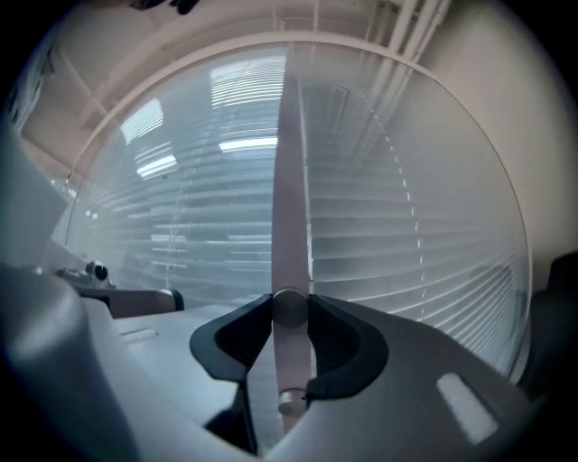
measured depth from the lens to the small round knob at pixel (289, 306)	9.8cm
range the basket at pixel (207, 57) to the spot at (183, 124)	not in view
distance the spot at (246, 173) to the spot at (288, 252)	12.9cm
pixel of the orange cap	not in view
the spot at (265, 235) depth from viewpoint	15.4cm
